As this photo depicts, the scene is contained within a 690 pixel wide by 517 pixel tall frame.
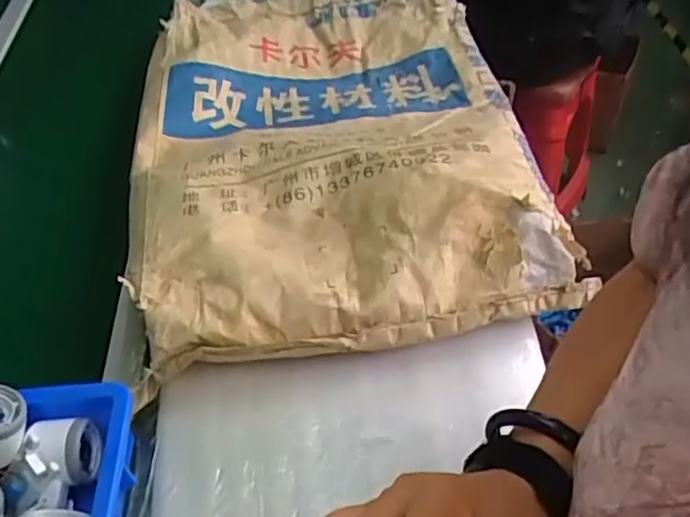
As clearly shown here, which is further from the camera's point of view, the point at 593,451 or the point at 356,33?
the point at 356,33

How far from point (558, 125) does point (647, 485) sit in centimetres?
130.7

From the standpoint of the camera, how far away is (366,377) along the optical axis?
646 mm

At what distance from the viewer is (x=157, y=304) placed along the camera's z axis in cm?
63.9

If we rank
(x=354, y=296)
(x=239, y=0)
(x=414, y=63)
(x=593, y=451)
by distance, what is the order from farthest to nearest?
(x=239, y=0) > (x=414, y=63) > (x=354, y=296) > (x=593, y=451)

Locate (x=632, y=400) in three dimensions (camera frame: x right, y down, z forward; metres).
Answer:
(0.126, 0.062, 0.296)

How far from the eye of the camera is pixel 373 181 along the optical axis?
28.12 inches

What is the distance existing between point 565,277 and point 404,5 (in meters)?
0.638

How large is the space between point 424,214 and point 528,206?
10.3 cm

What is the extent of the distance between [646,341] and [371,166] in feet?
1.526

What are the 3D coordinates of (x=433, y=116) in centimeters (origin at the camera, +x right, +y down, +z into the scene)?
(11.6, -18.6, 89.3)

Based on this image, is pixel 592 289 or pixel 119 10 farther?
pixel 119 10

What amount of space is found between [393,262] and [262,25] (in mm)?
593

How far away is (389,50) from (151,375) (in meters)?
0.675

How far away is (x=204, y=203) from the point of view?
727 millimetres

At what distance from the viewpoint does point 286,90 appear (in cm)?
98.8

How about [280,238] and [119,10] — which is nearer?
[280,238]

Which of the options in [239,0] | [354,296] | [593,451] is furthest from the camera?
[239,0]

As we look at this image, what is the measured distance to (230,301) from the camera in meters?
0.643

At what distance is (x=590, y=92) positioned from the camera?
5.300ft

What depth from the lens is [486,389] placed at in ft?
2.159

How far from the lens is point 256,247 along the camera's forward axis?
0.685 meters

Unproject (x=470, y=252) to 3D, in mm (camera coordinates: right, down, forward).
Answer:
(124, -6, 669)
